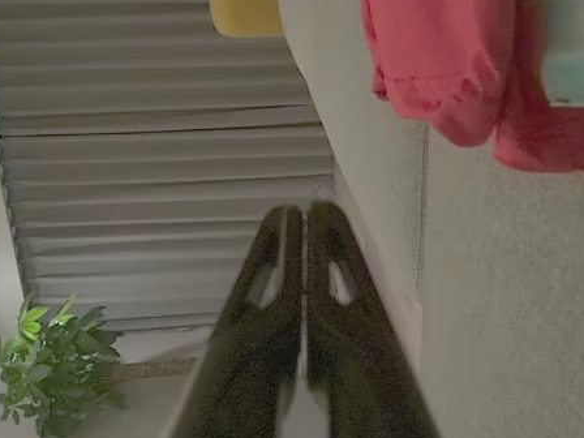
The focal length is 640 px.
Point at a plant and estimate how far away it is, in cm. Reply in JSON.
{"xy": [56, 359], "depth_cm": 333.5}
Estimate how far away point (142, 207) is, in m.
4.02
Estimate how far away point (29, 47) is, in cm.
366.5
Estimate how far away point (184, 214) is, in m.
4.05
